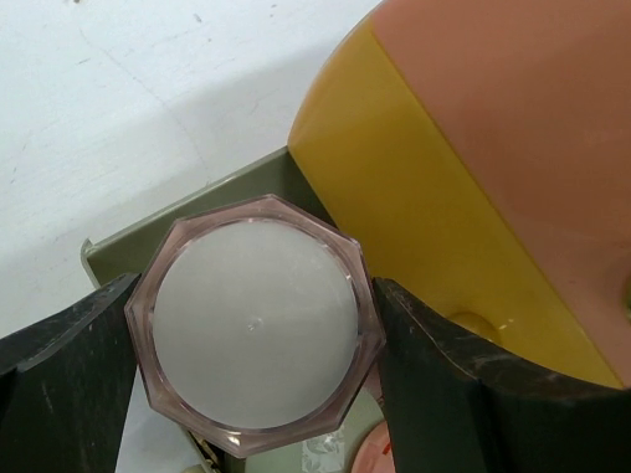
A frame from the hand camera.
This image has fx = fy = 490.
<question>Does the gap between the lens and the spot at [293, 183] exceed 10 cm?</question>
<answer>Yep</answer>
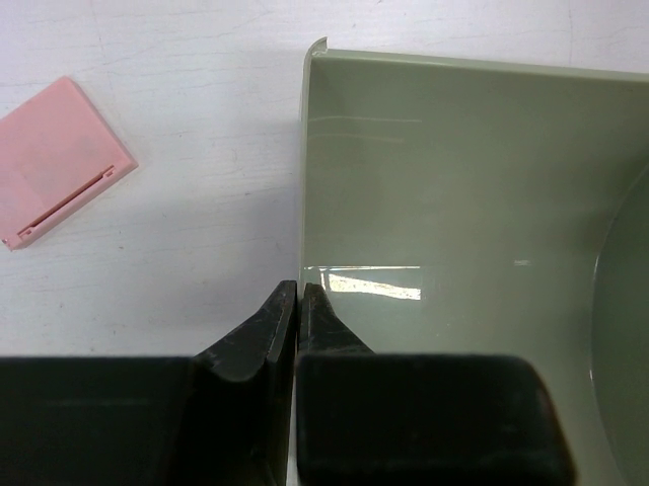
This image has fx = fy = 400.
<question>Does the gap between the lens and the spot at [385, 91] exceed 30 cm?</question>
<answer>Nope</answer>
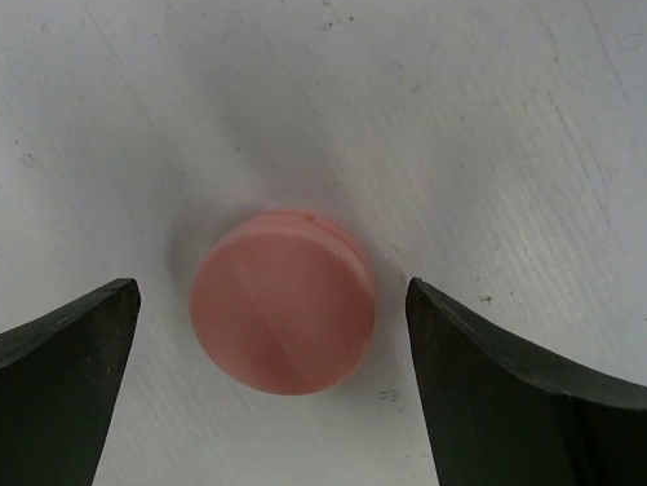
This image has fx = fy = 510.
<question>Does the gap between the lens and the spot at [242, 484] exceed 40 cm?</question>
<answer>Nope</answer>
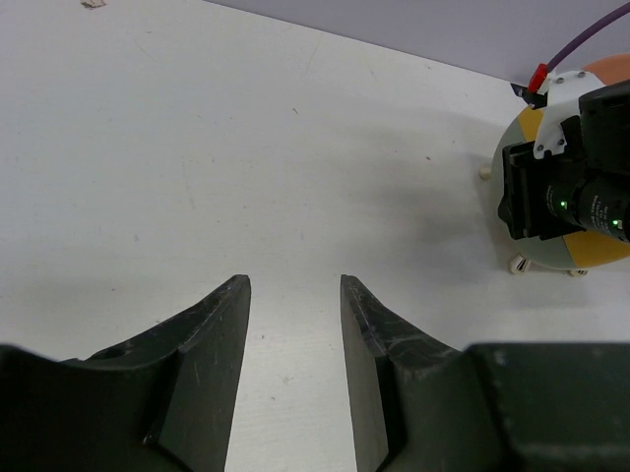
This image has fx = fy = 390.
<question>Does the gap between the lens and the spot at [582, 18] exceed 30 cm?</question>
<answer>Yep</answer>
